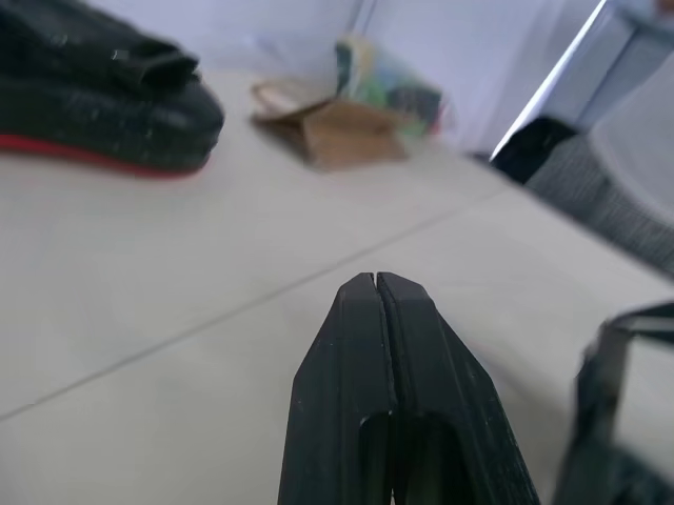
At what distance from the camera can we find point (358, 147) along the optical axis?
487 mm

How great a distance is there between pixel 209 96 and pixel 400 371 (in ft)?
1.094

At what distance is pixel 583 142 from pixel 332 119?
23.29 inches

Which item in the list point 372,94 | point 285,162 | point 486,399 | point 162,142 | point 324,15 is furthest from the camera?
point 324,15

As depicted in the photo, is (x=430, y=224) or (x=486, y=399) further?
(x=430, y=224)

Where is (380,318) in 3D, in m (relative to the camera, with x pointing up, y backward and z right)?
(-0.011, -0.071, 0.007)

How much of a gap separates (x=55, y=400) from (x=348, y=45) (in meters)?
0.540

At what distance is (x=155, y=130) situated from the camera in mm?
287

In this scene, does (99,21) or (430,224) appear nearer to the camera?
(99,21)

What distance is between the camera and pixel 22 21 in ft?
0.816

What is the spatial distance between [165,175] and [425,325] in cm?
30.1

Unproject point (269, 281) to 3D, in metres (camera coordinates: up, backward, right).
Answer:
(-0.018, -0.272, -0.044)

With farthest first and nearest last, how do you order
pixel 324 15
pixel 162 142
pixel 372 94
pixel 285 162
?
pixel 324 15
pixel 372 94
pixel 285 162
pixel 162 142

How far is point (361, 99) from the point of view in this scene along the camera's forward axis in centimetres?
54.9

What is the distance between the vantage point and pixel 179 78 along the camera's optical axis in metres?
0.310

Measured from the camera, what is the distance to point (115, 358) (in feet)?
0.631

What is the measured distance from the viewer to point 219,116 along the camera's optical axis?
1.087 feet

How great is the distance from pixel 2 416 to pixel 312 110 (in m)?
0.363

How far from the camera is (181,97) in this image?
0.302 meters

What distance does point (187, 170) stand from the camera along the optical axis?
1.086 ft

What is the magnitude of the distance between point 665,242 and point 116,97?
796mm

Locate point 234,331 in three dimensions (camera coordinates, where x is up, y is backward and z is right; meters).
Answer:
(-0.043, -0.230, -0.057)

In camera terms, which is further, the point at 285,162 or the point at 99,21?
the point at 285,162
